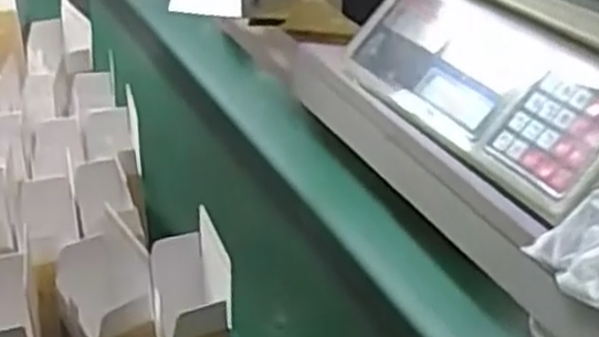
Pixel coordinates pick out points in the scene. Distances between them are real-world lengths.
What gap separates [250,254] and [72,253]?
379 millimetres

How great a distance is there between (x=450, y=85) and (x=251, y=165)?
89.8cm

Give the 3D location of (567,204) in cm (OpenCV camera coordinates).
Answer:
(16.1, 2.2, 49.8)

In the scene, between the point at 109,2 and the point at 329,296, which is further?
the point at 109,2

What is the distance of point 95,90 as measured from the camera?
1265mm

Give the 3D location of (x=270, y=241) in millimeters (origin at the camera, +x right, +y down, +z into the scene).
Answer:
(-44, 113, 1325)

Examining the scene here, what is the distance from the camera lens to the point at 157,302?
85.1cm

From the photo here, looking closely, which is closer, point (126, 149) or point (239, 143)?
point (126, 149)

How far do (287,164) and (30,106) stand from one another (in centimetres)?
65.1

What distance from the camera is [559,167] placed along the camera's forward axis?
0.515m

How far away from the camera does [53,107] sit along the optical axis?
120.1 cm

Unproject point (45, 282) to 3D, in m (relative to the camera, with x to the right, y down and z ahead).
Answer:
(-0.276, 0.124, 0.950)

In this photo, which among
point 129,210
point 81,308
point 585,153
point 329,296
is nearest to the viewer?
point 585,153

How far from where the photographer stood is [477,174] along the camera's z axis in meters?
0.555

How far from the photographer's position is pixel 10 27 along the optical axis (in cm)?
146.9

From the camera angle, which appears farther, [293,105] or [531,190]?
[293,105]

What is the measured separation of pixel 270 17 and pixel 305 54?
0.152 feet

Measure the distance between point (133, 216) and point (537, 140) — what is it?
1.781 ft

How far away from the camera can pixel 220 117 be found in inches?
62.15

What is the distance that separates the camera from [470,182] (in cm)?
55.8

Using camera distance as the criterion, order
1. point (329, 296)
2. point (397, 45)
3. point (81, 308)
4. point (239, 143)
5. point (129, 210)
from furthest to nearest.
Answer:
point (239, 143)
point (329, 296)
point (129, 210)
point (81, 308)
point (397, 45)

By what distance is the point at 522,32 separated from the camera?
593mm

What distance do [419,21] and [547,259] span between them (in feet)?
0.877
